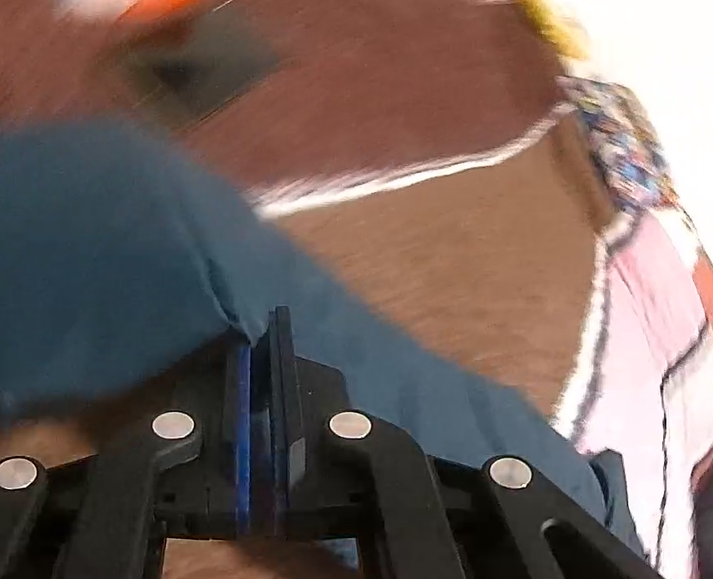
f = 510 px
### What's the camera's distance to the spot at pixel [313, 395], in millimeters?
Roughly 95 mm.

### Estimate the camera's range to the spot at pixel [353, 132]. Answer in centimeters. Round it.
Roughly 42 cm.

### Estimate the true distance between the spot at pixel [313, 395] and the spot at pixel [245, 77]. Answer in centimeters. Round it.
Roughly 31 cm.

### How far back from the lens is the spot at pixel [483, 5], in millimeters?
Roughly 1010 mm.

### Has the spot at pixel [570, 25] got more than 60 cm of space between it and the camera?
Yes.

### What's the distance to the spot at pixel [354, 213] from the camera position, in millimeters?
Roughly 370 mm.

